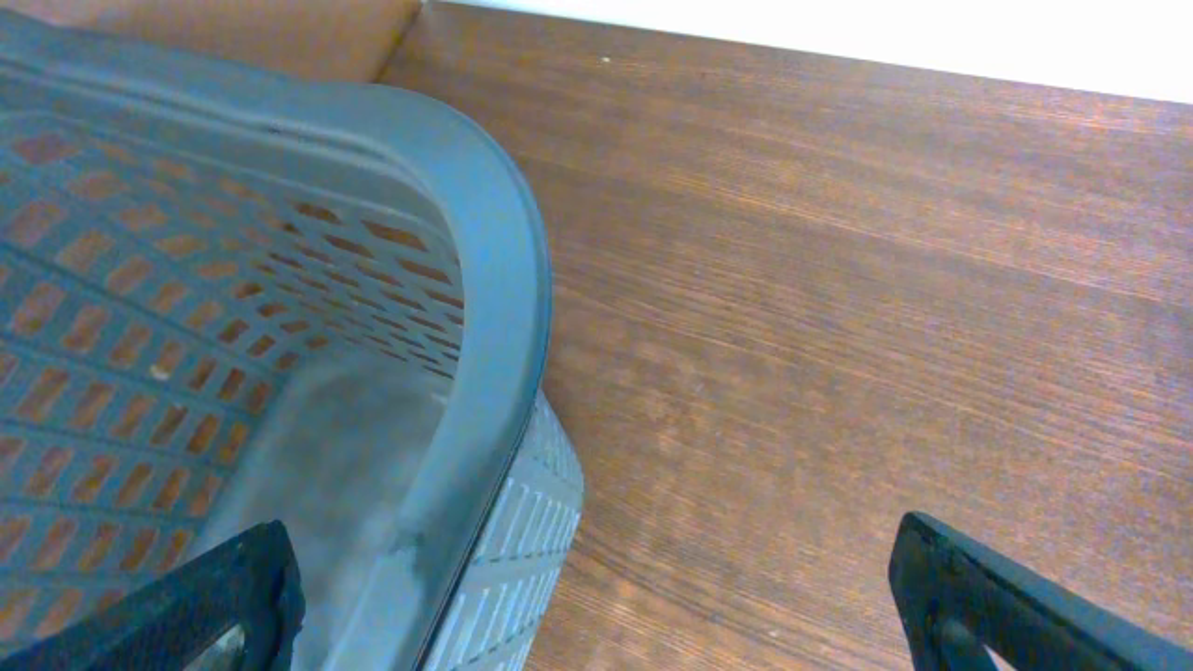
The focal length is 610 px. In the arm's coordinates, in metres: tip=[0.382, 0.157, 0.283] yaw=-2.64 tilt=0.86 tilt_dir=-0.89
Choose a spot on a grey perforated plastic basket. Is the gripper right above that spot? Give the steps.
Grey perforated plastic basket: pixel (263, 220)
Spot straight below the gripper: (700, 575)
Gap right in the picture: about -0.154 m
Gap up in the picture: about 0.130 m
Picture right, in the arm's axes = (cos(yaw), sin(yaw)) = (cos(-2.64), sin(-2.64)) = (-0.877, -0.481)
Picture up, in the arm's axes = (-sin(yaw), cos(yaw)) = (0.481, -0.877)
Move = gap right * picture right + gap up * picture up = -0.154 * (-0.877, -0.481) + 0.130 * (0.481, -0.877) = (0.198, -0.040) m
New position = tip + move = (0.382, 0.157) + (0.198, -0.040) = (0.580, 0.117) m
Distance to move = sqrt(0.198^2 + (-0.040)^2) = 0.202 m
Lined up (within 0.02 m)? 0.202 >= 0.02, so no
